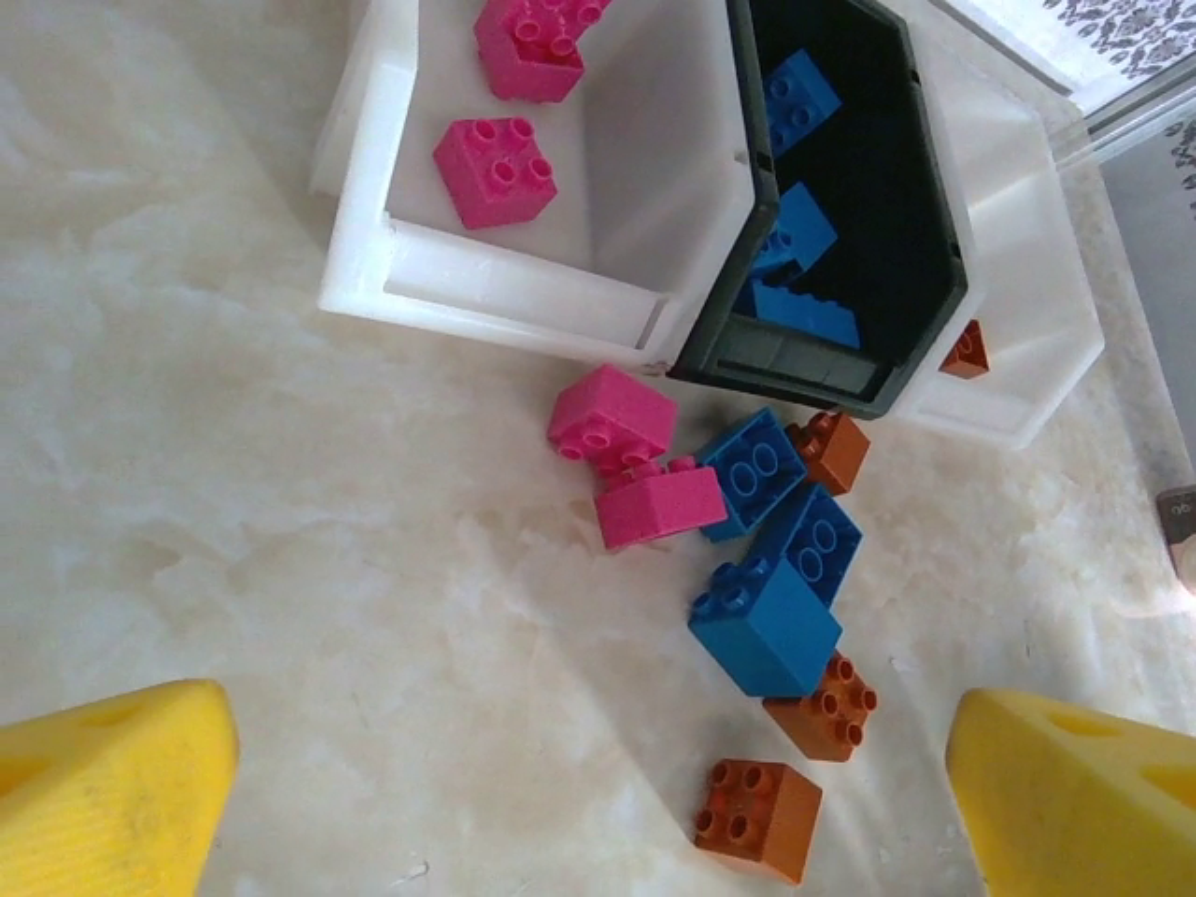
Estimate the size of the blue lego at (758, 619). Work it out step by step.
Physical size: about 5.3 cm
Edges: (715, 570), (817, 685)
Size in pixels = sqrt((817 - 715)^2 + (685 - 570)^2) = 154 px
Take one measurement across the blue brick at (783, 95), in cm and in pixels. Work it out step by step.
Physical size: about 3.0 cm
Edges: (769, 76), (810, 129)
Size in pixels = sqrt((810 - 769)^2 + (129 - 76)^2) = 67 px
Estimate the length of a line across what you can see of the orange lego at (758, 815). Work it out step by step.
Physical size: about 3.6 cm
Edges: (706, 802), (813, 830)
Size in pixels = sqrt((813 - 706)^2 + (830 - 802)^2) = 111 px
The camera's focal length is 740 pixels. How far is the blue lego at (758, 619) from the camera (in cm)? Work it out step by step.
Depth = focal length * physical size / size in pixels = 740 * 5.3 / 154 = 25.5 cm
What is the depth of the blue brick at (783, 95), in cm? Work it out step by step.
Depth = focal length * physical size / size in pixels = 740 * 3.0 / 67 = 33.1 cm
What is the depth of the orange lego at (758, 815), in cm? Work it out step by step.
Depth = focal length * physical size / size in pixels = 740 * 3.6 / 111 = 24.0 cm
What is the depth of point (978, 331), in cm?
40.4
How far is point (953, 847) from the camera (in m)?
0.32
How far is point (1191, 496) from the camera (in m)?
0.53
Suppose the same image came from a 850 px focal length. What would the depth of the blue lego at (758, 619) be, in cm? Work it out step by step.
Depth = focal length * physical size / size in pixels = 850 * 5.3 / 154 = 29.3 cm
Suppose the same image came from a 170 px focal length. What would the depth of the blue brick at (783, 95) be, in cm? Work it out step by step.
Depth = focal length * physical size / size in pixels = 170 * 3.0 / 67 = 7.6 cm
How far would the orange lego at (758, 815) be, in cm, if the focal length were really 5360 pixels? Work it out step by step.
Depth = focal length * physical size / size in pixels = 5360 * 3.6 / 111 = 173.8 cm
